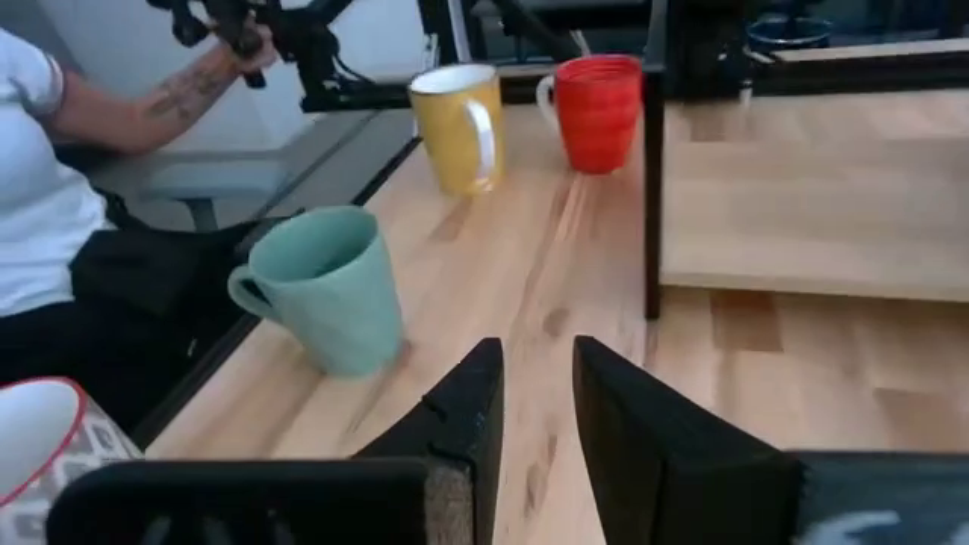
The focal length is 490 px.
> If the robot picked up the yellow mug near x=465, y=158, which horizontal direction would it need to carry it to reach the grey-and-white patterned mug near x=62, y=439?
Left.
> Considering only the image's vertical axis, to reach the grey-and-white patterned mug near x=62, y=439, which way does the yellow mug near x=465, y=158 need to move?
Down.
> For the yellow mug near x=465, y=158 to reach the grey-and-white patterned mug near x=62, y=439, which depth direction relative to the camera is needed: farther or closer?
Closer.
